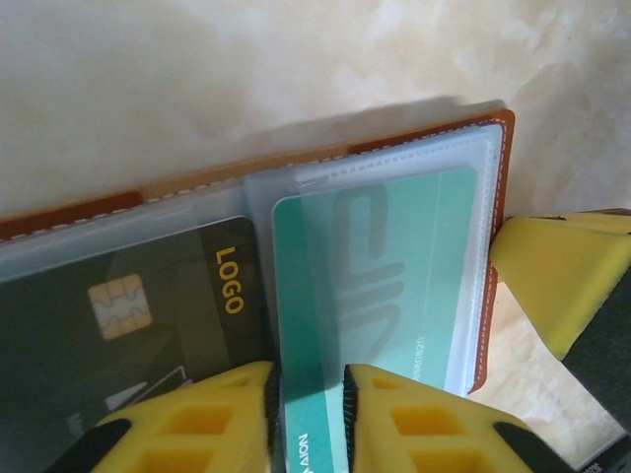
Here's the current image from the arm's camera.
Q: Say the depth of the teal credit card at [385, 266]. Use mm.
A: It's about 98 millimeters away.
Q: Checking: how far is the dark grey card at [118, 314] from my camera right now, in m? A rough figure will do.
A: 0.07 meters from the camera.
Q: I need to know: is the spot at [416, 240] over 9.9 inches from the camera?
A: no
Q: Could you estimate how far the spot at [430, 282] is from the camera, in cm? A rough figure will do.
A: 11 centimeters or so.
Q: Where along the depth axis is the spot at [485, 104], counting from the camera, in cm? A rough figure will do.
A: Around 11 centimeters.
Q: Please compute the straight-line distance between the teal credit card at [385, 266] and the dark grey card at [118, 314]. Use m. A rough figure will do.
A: approx 0.06 meters
